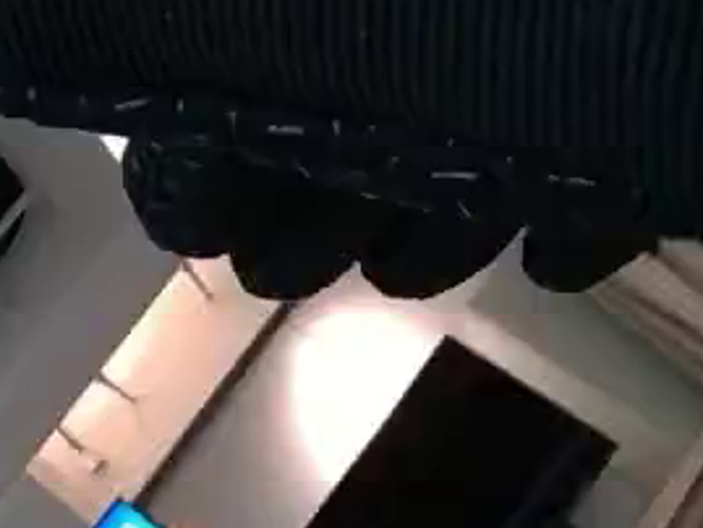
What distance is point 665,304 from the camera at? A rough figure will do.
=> 452 centimeters
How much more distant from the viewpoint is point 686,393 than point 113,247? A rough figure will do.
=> 83 centimeters
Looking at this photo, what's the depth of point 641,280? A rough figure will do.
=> 459 centimeters
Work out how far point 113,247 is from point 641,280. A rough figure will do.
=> 227 centimeters
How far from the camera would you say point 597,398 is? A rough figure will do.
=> 451 centimeters
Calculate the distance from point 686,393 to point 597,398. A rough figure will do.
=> 37 centimeters
